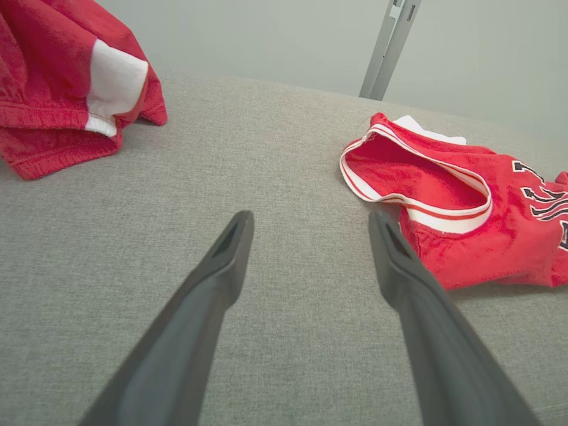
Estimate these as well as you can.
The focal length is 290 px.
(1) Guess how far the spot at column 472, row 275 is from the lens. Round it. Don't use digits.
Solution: Nineteen centimetres
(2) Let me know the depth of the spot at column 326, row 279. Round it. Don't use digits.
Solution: Twenty-one centimetres
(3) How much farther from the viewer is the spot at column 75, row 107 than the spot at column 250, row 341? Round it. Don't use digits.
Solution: Five centimetres
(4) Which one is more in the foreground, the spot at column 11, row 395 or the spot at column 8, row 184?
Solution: The spot at column 11, row 395
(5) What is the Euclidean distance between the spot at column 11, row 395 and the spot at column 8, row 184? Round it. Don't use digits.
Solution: Sixteen centimetres
